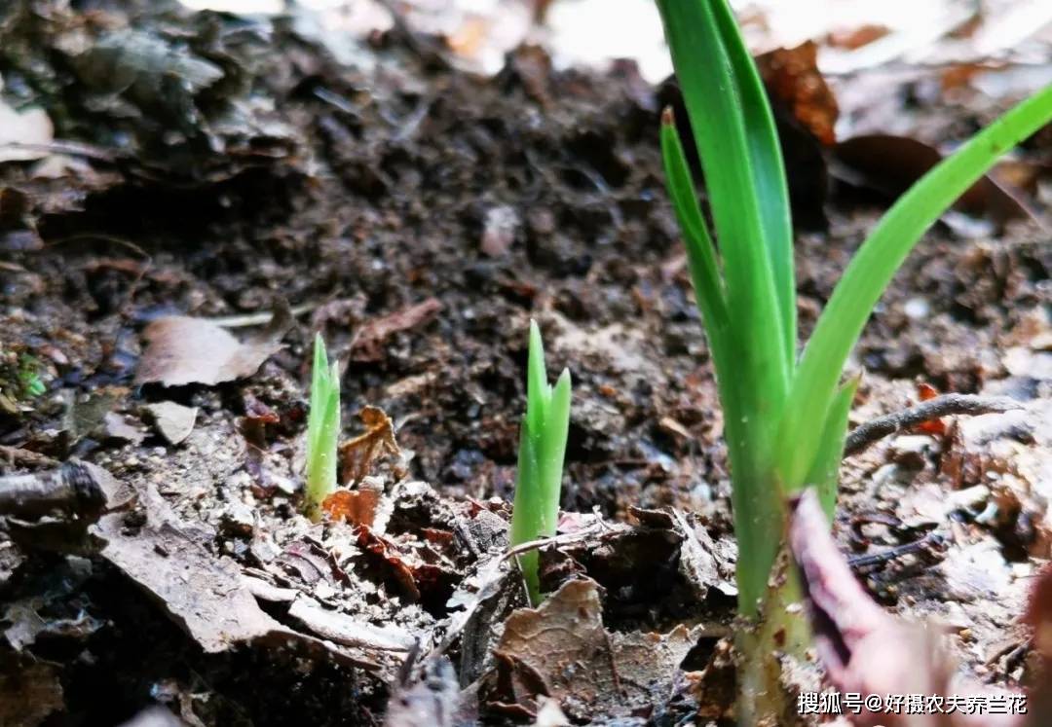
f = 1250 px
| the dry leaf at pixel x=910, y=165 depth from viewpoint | 34.7 cm. |
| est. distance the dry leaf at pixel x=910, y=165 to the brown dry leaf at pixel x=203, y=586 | 23.9 cm. |
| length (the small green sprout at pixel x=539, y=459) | 4.3 cm. |
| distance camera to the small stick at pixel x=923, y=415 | 19.5 cm. |
